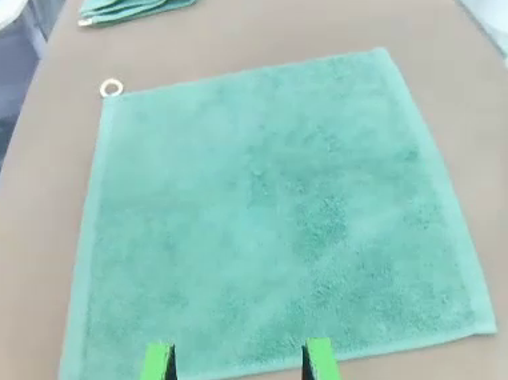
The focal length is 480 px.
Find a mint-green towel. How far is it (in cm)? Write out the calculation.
Location: (272, 210)
Opposite edges: (78, 251), (452, 189)
Span in the image = √((452 - 78)² + (251 - 189)²) = 379 px
Real span ≈ 33.8 cm
Distance = focal length × real span / span in the image = 480 × 33.8 / 379 = 42.8 cm
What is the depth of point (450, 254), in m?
0.361
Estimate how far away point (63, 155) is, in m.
0.506
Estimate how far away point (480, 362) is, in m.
0.310
